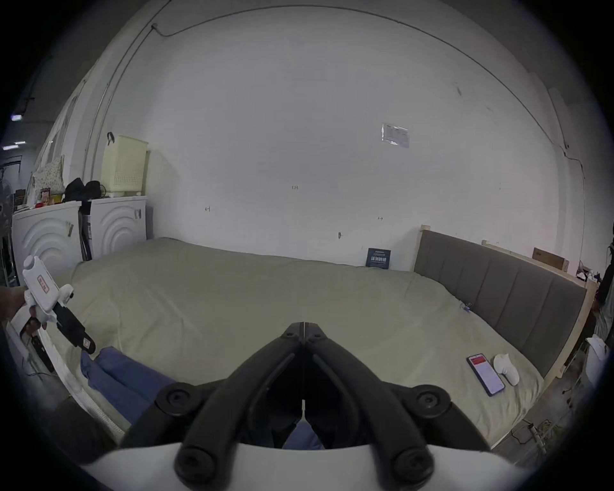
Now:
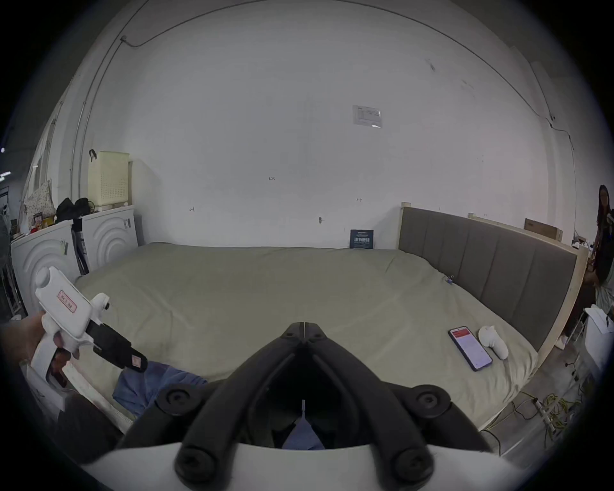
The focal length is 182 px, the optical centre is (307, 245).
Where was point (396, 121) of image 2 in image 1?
[421, 143]
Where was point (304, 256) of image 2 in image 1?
[322, 271]
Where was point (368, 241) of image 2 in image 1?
[385, 261]
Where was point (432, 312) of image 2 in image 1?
[451, 339]
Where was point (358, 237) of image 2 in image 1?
[376, 256]
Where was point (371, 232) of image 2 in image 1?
[388, 252]
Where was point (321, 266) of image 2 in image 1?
[341, 283]
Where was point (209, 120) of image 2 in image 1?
[236, 119]
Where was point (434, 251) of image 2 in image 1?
[452, 277]
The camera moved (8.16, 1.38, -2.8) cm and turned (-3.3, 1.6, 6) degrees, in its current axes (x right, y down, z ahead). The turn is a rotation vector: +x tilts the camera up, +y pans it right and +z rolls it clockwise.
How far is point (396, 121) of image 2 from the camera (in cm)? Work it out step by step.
Same point in image 1: (421, 143)
Lens distortion: too large to triangulate
Depth: about 105.1 cm
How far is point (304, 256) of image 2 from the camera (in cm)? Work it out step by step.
Same point in image 1: (322, 271)
Lens distortion: small
With the camera's turn undone = (322, 271) rotated by (3.3, -1.6, -6) degrees = (319, 259)
Parallax in x = 319 - 304 = 15 px
Pixels from centre = 319 - 307 = 12 px
Depth = (focal length * move right - pixels from centre * move ahead) / parallax = (182 * 8.16 - 12 * (-2.8)) / 15 = (1485.12 - (-33.6)) / 15 = 1518.72 / 15 = 101.2 cm
